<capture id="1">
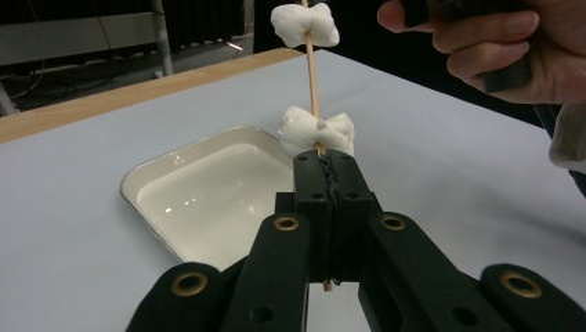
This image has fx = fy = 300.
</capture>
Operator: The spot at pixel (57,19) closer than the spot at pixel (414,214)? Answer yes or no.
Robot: no
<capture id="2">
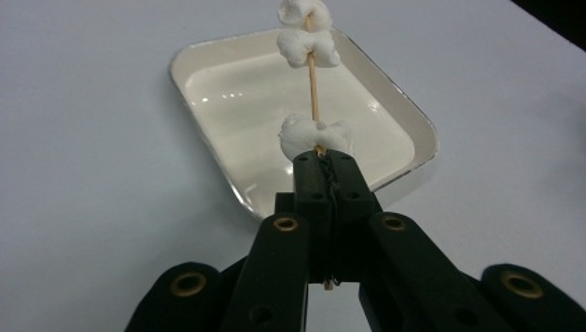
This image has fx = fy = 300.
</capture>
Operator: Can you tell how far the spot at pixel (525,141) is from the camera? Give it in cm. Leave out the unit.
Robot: 25.8
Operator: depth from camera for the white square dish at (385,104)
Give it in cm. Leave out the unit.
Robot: 23.5
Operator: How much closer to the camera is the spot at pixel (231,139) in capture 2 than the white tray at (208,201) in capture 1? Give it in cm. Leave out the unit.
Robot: 6.6
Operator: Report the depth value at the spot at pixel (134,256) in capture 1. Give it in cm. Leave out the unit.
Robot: 21.3
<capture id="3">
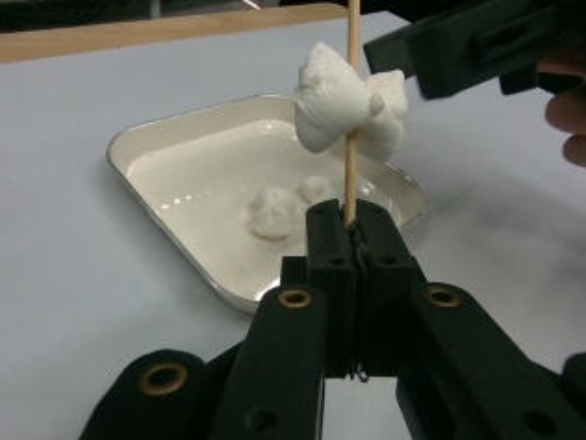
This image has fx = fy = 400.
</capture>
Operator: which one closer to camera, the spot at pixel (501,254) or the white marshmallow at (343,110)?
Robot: white marshmallow at (343,110)
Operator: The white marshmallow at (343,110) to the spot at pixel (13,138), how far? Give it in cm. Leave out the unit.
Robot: 23.6
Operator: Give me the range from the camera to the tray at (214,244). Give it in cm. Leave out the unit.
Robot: 21.6
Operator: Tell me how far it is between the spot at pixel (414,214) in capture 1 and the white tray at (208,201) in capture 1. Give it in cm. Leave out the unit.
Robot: 18.7
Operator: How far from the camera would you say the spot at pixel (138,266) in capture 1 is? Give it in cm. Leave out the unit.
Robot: 20.8
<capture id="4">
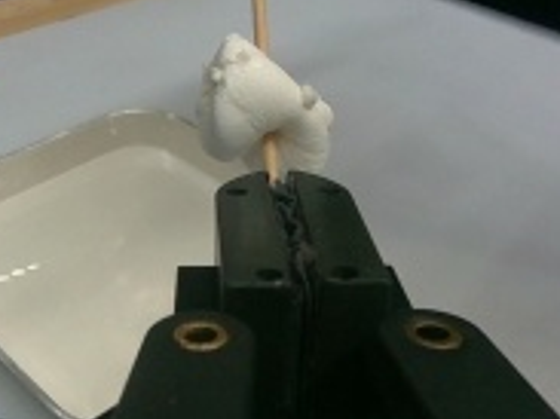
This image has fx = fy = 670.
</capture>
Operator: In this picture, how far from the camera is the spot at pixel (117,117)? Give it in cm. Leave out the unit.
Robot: 32.9
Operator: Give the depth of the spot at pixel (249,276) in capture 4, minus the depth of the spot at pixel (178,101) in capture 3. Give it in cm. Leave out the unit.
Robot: -23.2
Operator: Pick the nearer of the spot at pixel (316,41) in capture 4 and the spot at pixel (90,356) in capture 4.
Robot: spot at pixel (90,356) in capture 4
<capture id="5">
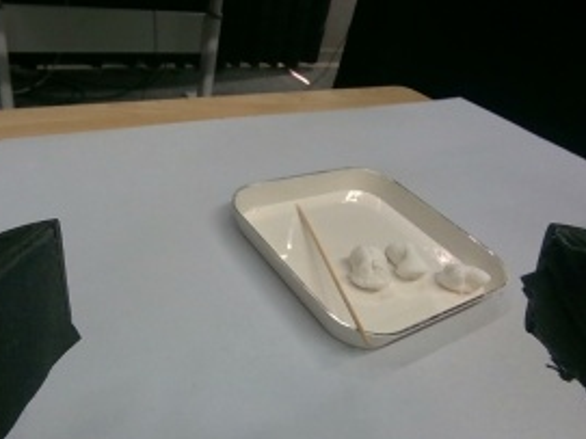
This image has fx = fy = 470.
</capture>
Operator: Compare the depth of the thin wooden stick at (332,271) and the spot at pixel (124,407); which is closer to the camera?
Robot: spot at pixel (124,407)
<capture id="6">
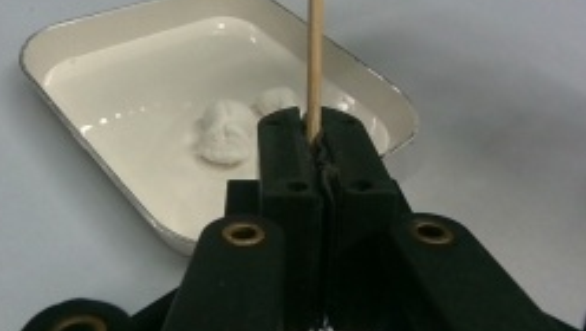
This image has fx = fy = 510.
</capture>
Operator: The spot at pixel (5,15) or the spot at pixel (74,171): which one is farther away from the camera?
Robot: spot at pixel (5,15)
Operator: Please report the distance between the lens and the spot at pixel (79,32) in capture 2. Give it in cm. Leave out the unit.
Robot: 21.9
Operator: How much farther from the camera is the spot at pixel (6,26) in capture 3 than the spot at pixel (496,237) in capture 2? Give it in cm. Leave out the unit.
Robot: 138.5
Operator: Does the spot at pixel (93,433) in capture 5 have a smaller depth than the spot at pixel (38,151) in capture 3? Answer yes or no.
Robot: yes
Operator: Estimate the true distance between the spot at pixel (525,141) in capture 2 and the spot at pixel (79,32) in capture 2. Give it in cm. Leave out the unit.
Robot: 36.9
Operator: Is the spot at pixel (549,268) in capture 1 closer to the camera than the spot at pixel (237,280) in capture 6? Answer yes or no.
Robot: no
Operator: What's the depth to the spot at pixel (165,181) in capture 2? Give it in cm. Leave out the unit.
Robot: 17.0
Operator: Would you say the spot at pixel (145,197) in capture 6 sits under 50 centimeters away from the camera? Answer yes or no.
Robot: yes
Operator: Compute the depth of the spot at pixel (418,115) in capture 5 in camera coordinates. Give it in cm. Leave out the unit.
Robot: 59.7
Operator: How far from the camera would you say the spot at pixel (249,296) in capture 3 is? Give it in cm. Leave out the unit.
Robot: 19.6
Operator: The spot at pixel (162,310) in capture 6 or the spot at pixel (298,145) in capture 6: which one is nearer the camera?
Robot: spot at pixel (162,310) in capture 6
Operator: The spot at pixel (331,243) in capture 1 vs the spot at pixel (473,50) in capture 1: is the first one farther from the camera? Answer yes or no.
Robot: no
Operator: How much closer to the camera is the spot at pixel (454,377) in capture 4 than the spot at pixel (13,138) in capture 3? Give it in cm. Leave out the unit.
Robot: 18.2
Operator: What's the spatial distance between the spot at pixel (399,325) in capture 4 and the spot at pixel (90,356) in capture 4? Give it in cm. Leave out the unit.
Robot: 18.2
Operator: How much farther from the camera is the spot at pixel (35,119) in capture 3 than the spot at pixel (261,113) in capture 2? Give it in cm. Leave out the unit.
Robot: 5.6
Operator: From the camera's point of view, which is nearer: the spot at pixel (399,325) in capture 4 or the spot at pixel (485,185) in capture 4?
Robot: spot at pixel (399,325) in capture 4
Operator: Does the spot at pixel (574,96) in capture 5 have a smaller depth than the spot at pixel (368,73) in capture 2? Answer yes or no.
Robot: no
